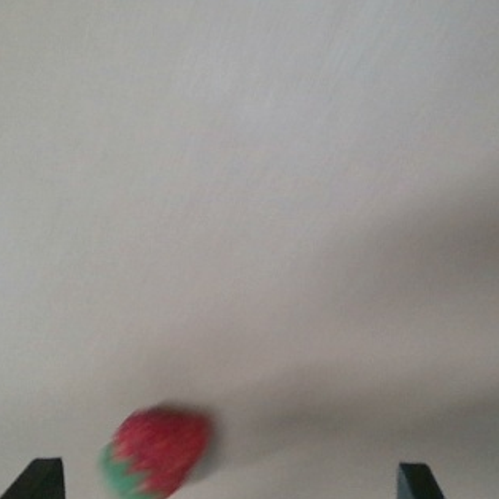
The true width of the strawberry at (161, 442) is 3.1 cm.
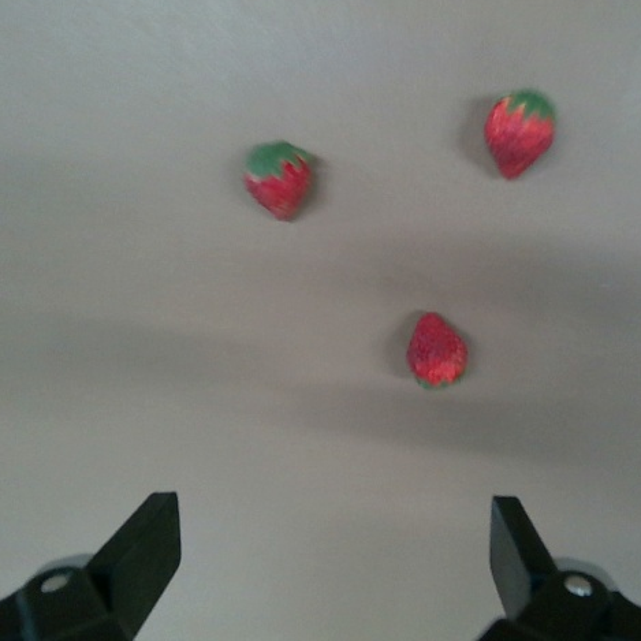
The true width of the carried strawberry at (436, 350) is 3.3 cm.
